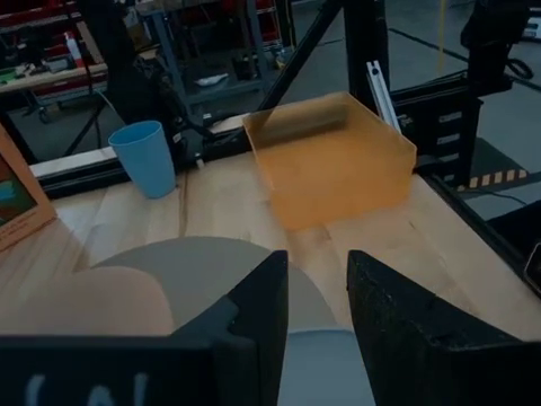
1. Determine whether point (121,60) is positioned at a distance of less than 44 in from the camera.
yes
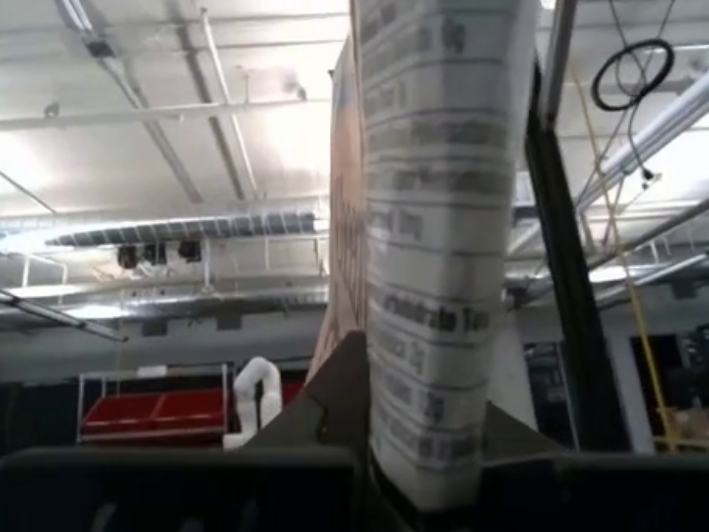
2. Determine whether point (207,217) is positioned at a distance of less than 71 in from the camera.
no
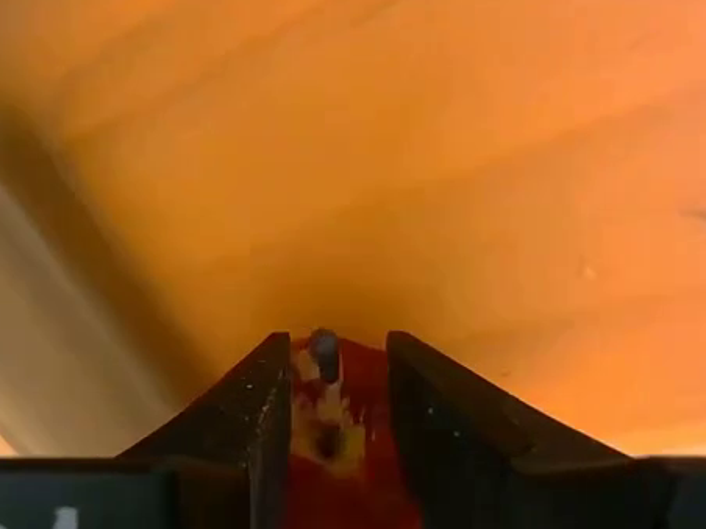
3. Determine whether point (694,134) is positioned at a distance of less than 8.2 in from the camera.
yes
